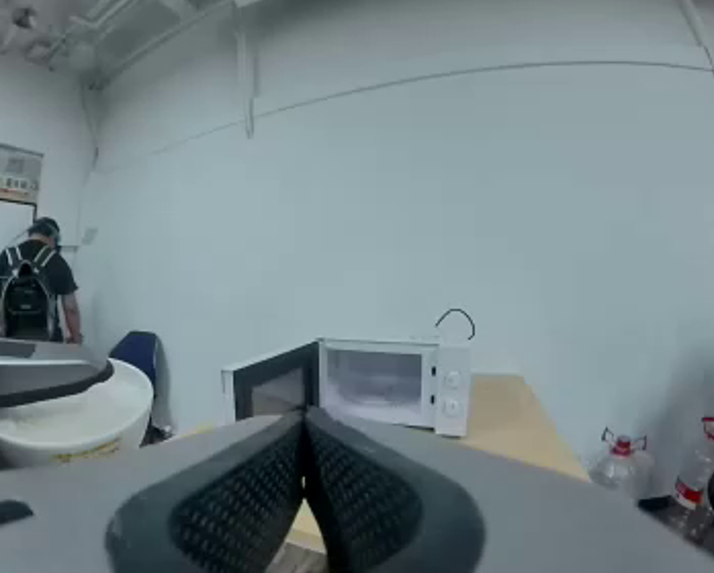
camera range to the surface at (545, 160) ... 1158 millimeters.
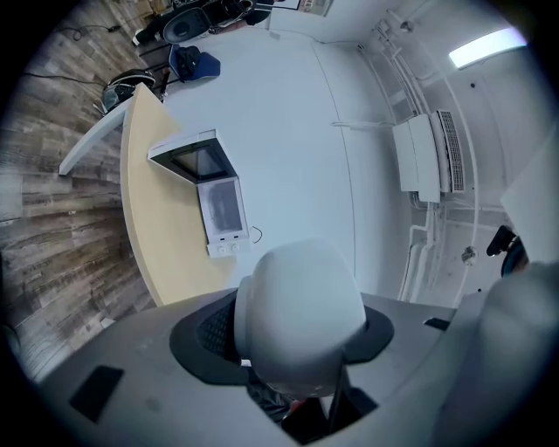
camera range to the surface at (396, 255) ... 1626 millimeters.
